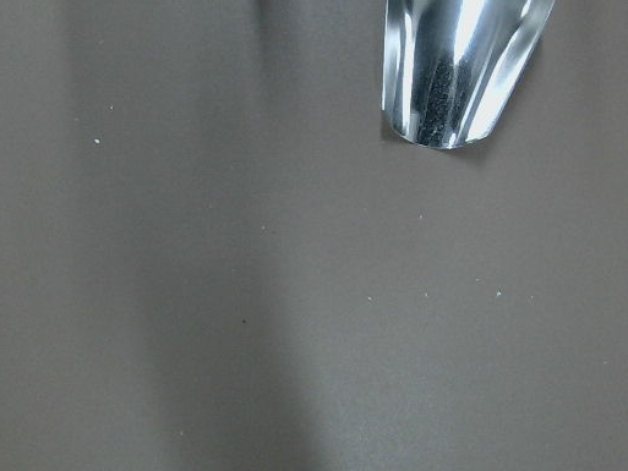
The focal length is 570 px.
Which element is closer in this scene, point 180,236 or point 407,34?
point 407,34

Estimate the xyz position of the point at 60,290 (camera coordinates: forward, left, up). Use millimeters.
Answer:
(372, 162, -35)

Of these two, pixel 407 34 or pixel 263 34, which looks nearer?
pixel 407 34

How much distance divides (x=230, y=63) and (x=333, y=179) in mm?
98

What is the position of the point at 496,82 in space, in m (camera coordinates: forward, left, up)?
(0.333, -0.110, 0.092)

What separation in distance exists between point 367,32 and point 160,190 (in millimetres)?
165

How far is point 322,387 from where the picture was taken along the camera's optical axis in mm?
366

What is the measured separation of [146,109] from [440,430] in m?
0.278

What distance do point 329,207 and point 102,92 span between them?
0.532ft

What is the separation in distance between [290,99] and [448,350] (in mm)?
189

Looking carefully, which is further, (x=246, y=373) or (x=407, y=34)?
(x=246, y=373)

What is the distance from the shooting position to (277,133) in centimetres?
35.9

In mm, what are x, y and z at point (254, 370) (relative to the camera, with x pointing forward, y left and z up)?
(368, 38, -86)

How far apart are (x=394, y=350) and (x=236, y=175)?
0.150 m

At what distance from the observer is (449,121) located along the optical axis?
342mm

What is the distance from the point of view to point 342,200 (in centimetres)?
35.9

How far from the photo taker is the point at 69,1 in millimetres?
362

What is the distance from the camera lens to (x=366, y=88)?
355 mm

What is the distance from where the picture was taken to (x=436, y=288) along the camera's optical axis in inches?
14.13

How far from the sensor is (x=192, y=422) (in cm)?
37.2

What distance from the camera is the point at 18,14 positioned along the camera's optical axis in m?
0.364
